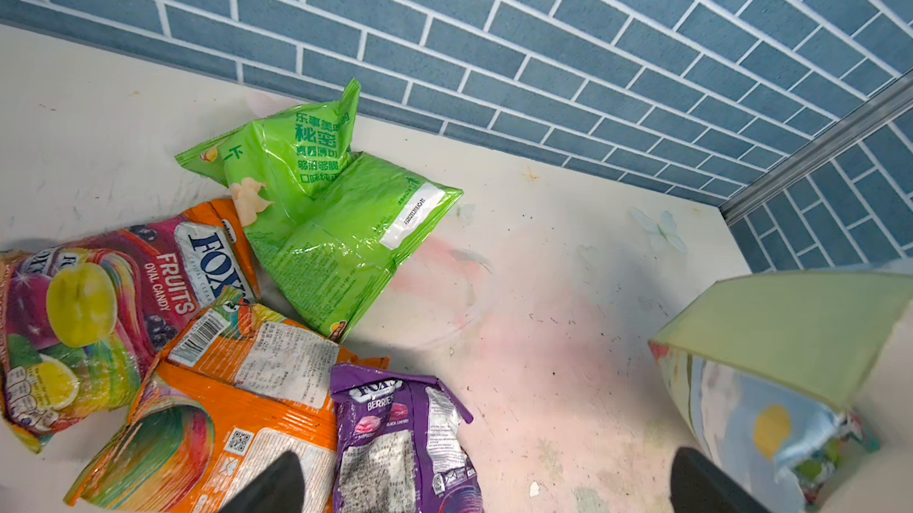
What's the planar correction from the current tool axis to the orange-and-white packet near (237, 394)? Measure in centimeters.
left: 15.8cm and down: 9.8cm
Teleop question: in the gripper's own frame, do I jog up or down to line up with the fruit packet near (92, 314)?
down
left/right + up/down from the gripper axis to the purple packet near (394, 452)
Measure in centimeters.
left: 6.3cm and down: 14.5cm
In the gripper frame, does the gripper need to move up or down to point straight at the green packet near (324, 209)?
down
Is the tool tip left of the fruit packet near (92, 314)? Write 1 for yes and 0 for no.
0
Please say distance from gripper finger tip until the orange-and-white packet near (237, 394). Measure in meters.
about 0.216m
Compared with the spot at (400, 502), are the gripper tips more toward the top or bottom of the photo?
top
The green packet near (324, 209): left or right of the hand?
left
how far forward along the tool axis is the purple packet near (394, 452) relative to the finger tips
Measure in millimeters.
about 105mm
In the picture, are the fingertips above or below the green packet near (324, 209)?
below
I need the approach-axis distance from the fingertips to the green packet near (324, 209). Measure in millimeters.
about 214mm
